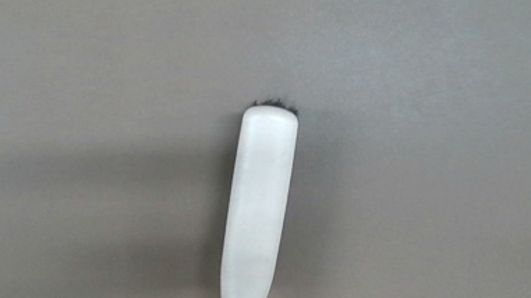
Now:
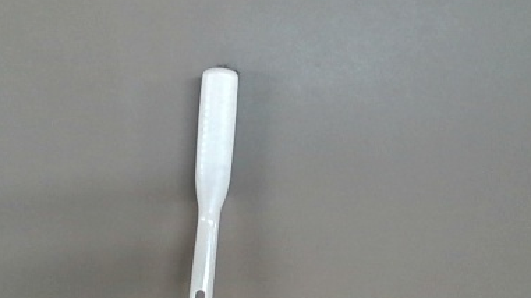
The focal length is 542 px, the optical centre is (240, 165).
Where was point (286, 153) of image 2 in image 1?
[359, 234]
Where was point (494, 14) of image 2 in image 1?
out of view
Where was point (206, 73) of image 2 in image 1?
[250, 113]
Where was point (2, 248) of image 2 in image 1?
out of view
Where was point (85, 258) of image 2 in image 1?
out of view
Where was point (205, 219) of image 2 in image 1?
out of view
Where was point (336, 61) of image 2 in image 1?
[447, 104]
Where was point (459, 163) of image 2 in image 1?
out of view
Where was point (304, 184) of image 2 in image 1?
[382, 281]
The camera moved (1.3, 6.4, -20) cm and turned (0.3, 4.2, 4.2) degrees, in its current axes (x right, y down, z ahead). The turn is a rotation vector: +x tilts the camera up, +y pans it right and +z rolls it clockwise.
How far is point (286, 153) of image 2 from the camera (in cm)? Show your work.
In image 1: (359, 234)
Lens distortion: small
Corrected for the turn = (359, 234) rotated by (-0.3, -4.2, -4.2) degrees = (323, 229)
Shift in y = 229 - 153 = 76 px
Pixels from centre = 229 - 165 = 64 px
Depth = (focal length × move down - pixels from centre × move ahead) / shift = (542 × 6.4 - 64 × (-20)) / 76 = (3468.8 - (-1280)) / 76 = 4748.8 / 76 = 62.5 cm
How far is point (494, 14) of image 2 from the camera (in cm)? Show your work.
In image 1: out of view, so can't triangulate
Estimated depth ≈ 61.0 cm
